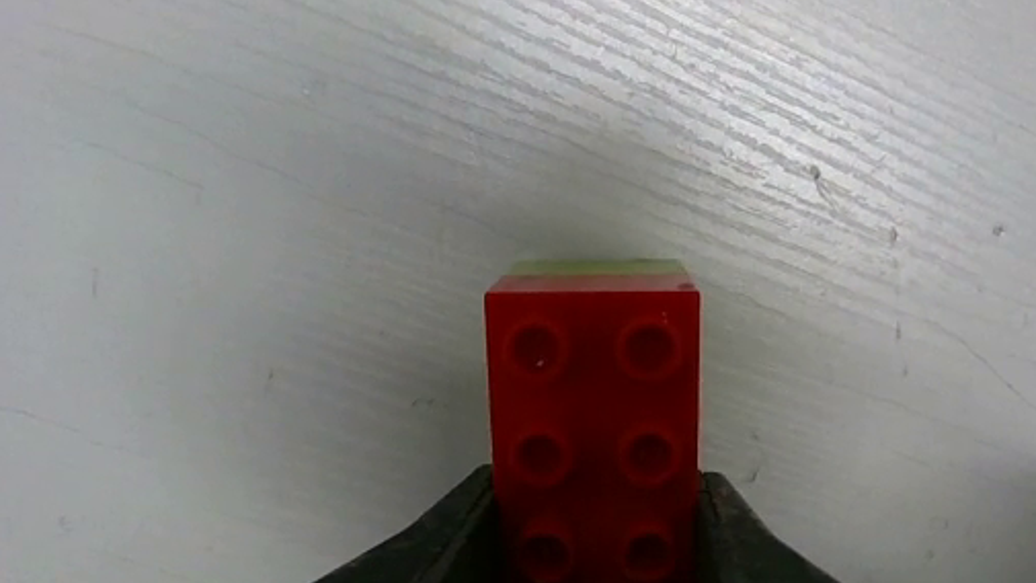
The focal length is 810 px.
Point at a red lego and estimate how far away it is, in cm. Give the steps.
Pixel: (593, 343)
Endpoints: (493, 465), (696, 465)
Apparent size = 696 - 493 = 203 px
Real size ≈ 3.1 cm
Depth = focal length * real size / apparent size = 810 * 3.1 / 203 = 12.4 cm
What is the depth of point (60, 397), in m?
0.157
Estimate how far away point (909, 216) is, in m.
0.151
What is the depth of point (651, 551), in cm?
12.8
